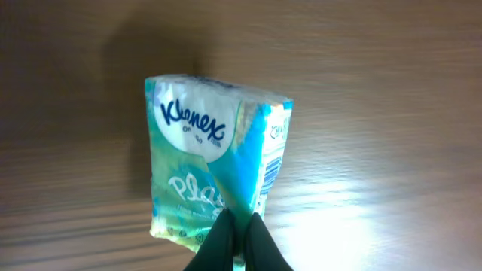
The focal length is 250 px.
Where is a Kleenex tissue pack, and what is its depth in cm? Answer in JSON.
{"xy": [215, 165], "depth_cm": 8.5}
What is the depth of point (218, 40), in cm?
12.1
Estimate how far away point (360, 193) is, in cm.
16.0
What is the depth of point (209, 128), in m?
0.082
